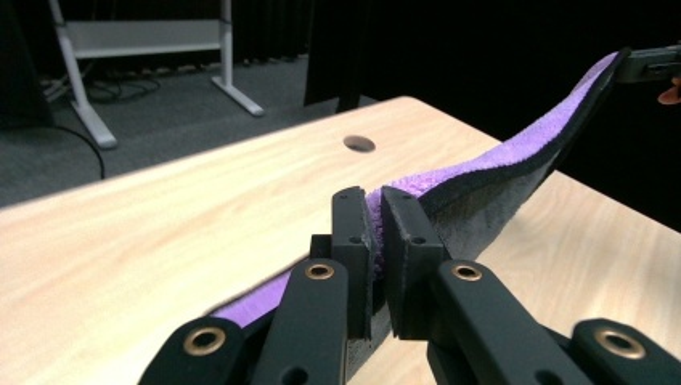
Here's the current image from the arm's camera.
Could you estimate how far the spot at x=153, y=249 is from the camera?
A. 0.60 m
B. 0.32 m
B.
Ranking the spot at x=336, y=87 and the spot at x=97, y=249 by distance from the camera, which comes out farther?
A. the spot at x=336, y=87
B. the spot at x=97, y=249
A.
In terms of distance to the camera, which is greater: the spot at x=37, y=138 or the spot at x=204, y=226?
A. the spot at x=37, y=138
B. the spot at x=204, y=226
A.
Judging from the image, how far is the spot at x=246, y=89 from the spot at x=37, y=138?
A. 0.78 m
B. 1.16 m
B.
Which one is less deep in the scene, the spot at x=246, y=89 or the spot at x=156, y=29?
A. the spot at x=246, y=89
B. the spot at x=156, y=29
B.
